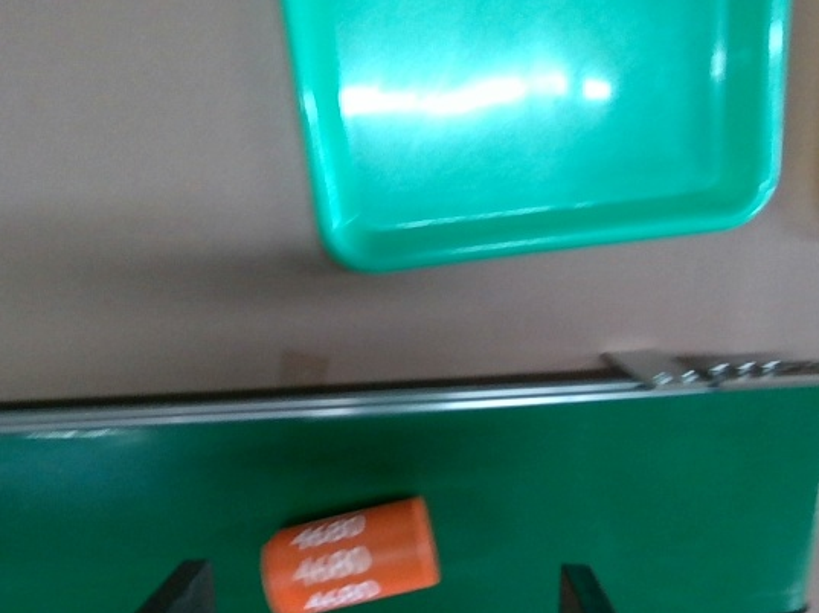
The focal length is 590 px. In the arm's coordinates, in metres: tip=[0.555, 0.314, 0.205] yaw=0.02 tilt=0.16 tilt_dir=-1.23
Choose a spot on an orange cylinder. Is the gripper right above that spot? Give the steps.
Orange cylinder: at (353, 555)
Where the gripper would land: (391, 406)
Offset right in the image ≈ -0.021 m
Offset up in the image ≈ -0.071 m
Image right, in the arm's axes = (cos(yaw), sin(yaw)) = (cos(0.02), sin(0.02)) = (1.000, 0.020)
Image up, in the arm's axes = (-sin(yaw), cos(yaw)) = (-0.020, 1.000)
Move = offset right × image right + offset up × image up = -0.021 × (1.000, 0.020) + (-0.071) × (-0.020, 1.000) = (-0.020, -0.071) m
New position = tip + move = (0.555, 0.314) + (-0.020, -0.071) = (0.535, 0.243) m
Length of the move = √((-0.020)² + (-0.071)²) = 0.074 m
Lined up (within 0.02 m)? 0.074 ≥ 0.02, so no
